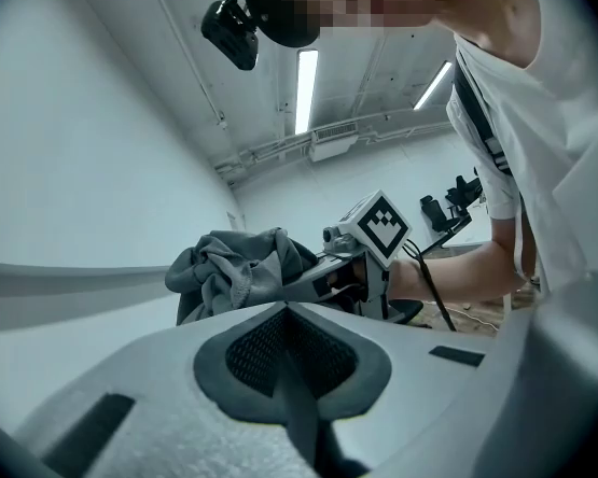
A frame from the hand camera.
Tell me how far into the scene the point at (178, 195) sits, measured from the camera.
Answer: 42.1 inches
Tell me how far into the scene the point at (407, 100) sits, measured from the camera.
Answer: 107.5 inches
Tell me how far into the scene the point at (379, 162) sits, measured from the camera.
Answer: 134.2 inches
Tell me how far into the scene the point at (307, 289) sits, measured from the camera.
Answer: 6.2 inches
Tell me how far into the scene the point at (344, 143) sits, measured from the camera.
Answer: 113.7 inches
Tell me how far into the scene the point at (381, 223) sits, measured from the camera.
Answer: 6.5 inches
